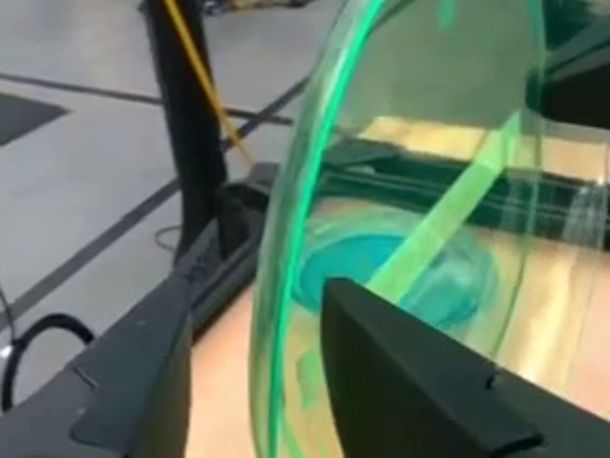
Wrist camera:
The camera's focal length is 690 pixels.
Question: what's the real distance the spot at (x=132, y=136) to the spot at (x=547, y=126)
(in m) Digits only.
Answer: 2.79

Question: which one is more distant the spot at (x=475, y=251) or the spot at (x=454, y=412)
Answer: spot at (x=475, y=251)

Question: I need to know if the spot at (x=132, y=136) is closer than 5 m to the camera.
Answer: yes

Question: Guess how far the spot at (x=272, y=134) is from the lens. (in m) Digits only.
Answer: 2.85

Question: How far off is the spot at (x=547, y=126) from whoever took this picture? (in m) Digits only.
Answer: 0.20

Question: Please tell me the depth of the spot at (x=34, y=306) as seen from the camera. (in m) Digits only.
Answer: 1.90

